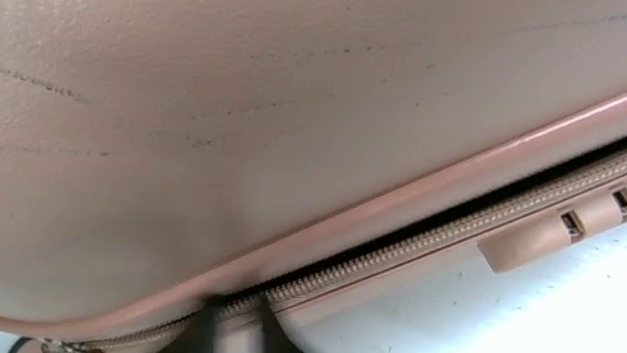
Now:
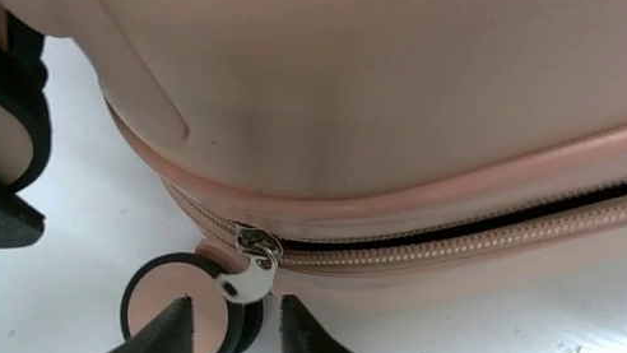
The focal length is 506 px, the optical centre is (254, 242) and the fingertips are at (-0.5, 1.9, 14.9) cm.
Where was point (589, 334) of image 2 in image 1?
[429, 345]
